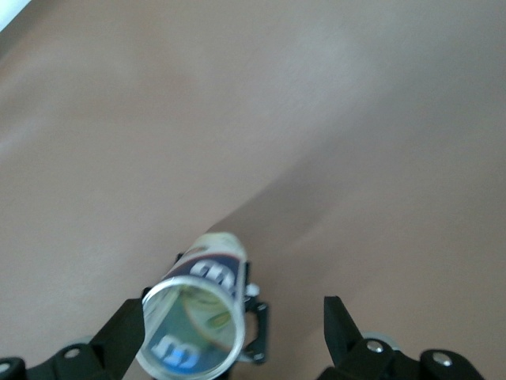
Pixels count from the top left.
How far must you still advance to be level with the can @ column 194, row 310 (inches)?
about 3.3 in
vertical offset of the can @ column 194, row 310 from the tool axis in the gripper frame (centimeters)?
4.8 cm down
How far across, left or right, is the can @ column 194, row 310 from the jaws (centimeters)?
3.8 cm left
